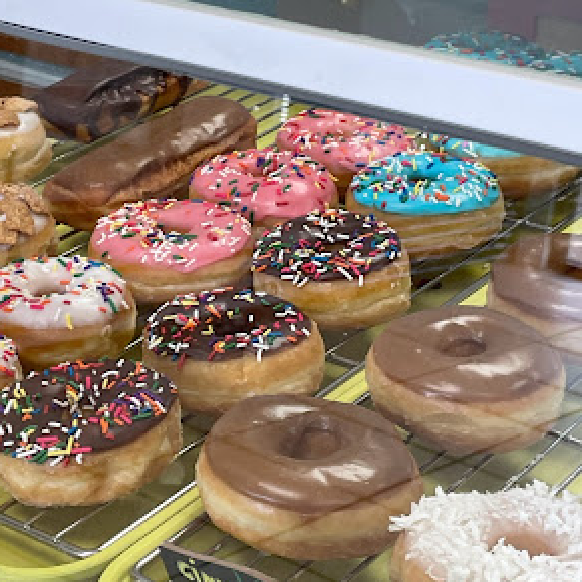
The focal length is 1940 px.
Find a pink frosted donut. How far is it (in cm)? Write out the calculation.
Location: (173, 245)
Edge pixels: (89, 245), (251, 247)
Apparent size = √((251 - 89)² + (247 - 245)²) = 162 px
True size ≈ 9.0 cm
Distance from the camera = focal length × true size / apparent size = 1940 × 9.0 / 162 = 107.8 cm
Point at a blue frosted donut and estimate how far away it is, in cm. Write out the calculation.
Location: (424, 185)
Edge pixels: (352, 183), (496, 185)
Apparent size = √((496 - 352)² + (185 - 183)²) = 144 px
True size ≈ 7.5 cm
Distance from the camera = focal length × true size / apparent size = 1940 × 7.5 / 144 = 101.0 cm
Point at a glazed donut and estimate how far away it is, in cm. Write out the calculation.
Location: (306, 476)
Edge pixels: (197, 464), (422, 490)
Apparent size = √((422 - 197)² + (490 - 464)²) = 226 px
True size ≈ 10.1 cm
Distance from the camera = focal length × true size / apparent size = 1940 × 10.1 / 226 = 86.7 cm
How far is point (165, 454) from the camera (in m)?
0.926
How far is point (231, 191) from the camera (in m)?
1.129
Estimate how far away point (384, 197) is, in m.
1.068
